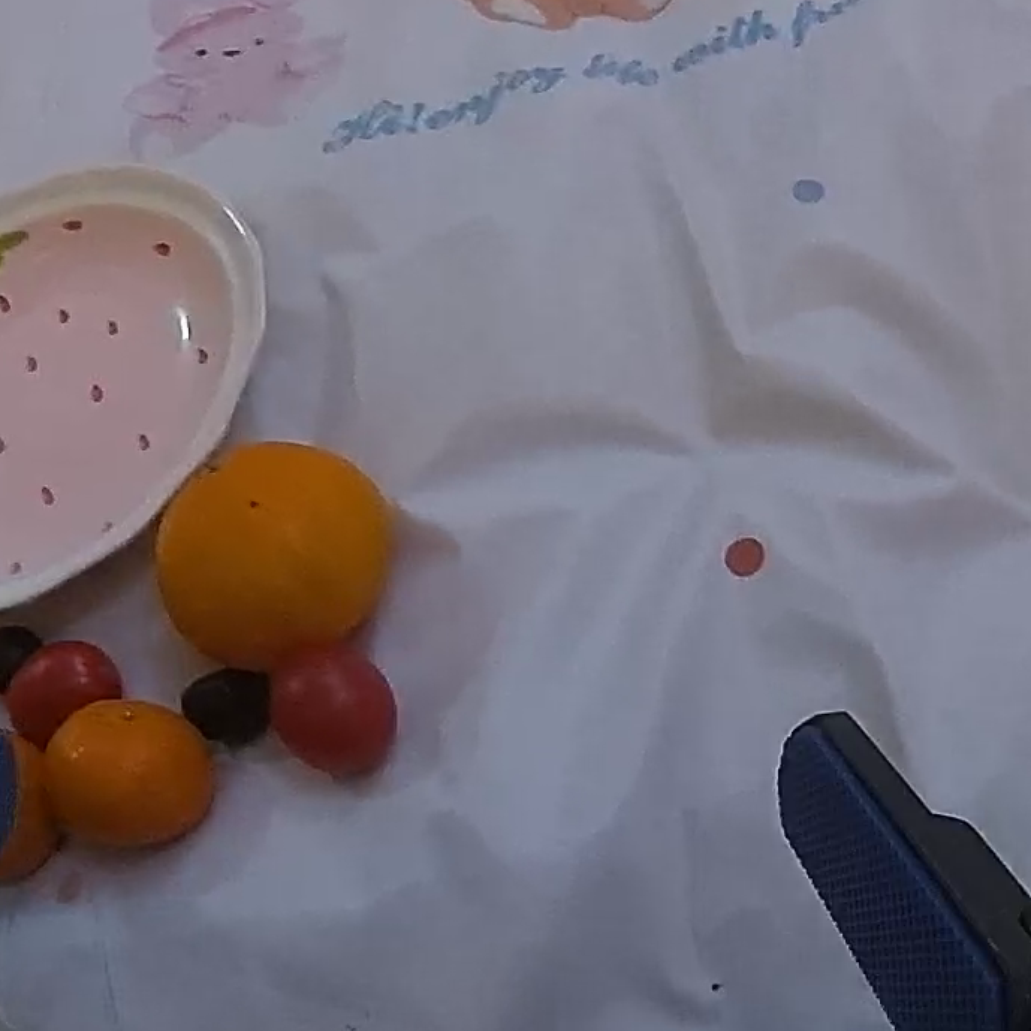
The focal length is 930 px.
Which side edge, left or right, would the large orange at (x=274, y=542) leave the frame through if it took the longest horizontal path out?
right
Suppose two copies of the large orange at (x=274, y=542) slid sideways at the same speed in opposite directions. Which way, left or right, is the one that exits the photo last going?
right
